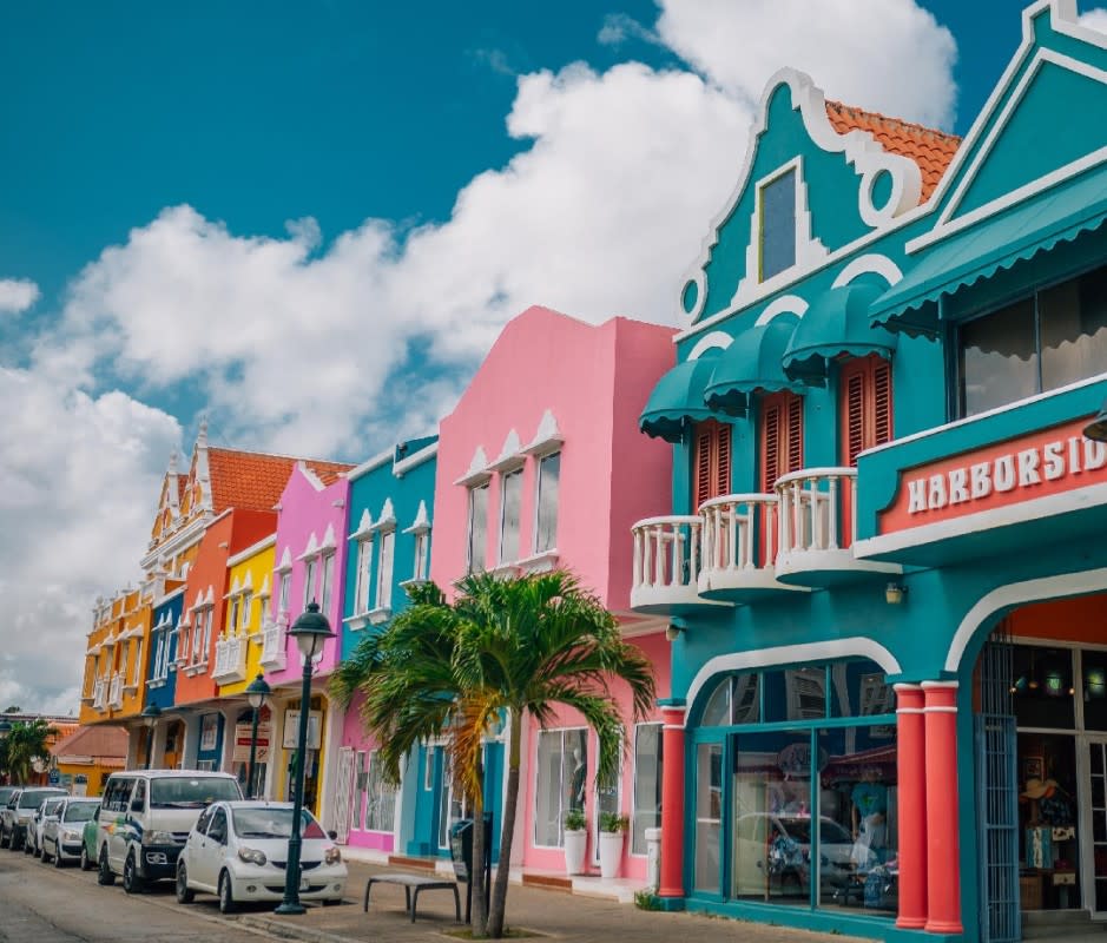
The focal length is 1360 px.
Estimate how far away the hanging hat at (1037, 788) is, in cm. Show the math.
Opposite edges: (1024, 789), (1055, 790)
Real size: about 33.9 cm
Size in the image = sqrt((1055 - 1024)^2 + (790 - 789)^2) = 31 px
Depth = focal length * real size / size in the image = 1360 * 33.9 / 31 = 1487.2 cm
